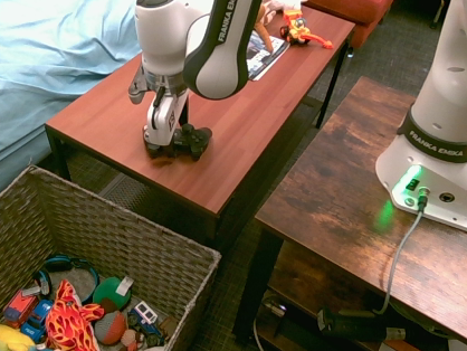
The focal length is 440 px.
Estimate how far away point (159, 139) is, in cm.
78.3
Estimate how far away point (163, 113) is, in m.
0.76
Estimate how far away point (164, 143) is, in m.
0.79
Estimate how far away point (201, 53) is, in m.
0.63
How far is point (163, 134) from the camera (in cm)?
77.3
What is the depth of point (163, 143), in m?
0.79
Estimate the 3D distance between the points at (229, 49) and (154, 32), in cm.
13.4
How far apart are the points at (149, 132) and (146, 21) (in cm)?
19.8
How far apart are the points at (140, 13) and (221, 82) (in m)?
0.17
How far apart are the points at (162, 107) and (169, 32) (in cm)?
13.7
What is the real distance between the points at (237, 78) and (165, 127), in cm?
18.3
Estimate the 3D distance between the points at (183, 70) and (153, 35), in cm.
9.3
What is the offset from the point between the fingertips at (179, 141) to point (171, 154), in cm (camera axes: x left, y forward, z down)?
1.2, -4.1, 2.9
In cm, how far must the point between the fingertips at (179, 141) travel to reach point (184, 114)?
5.9
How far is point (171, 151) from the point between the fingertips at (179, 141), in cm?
6.0
